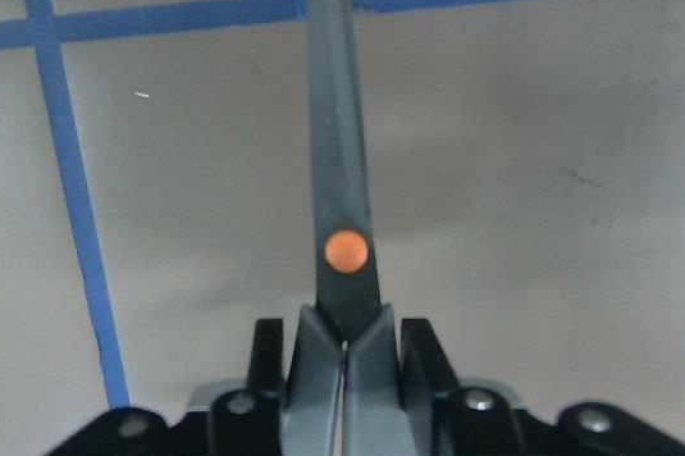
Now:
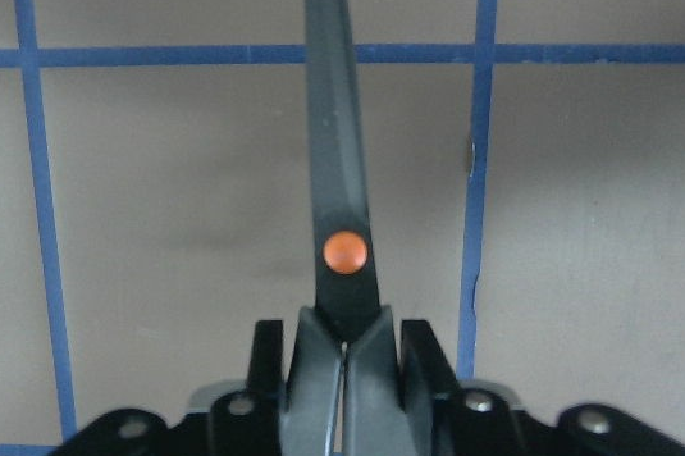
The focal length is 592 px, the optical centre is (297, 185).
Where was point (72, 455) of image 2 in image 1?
on the gripper
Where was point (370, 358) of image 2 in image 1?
moved
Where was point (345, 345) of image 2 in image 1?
moved
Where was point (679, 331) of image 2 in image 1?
out of view
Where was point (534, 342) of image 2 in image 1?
out of view
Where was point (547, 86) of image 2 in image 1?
out of view
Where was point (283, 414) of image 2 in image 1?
moved
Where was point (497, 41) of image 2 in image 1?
out of view
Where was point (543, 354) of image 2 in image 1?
out of view
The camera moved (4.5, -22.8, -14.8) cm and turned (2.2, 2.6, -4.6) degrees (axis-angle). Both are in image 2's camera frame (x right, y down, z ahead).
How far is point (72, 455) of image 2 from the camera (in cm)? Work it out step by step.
In image 1: it moves with the camera, so can't triangulate
Depth ≈ 9.9 cm
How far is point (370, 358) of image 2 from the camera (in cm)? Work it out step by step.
In image 1: it moved, so can't triangulate
Depth ≈ 14.1 cm
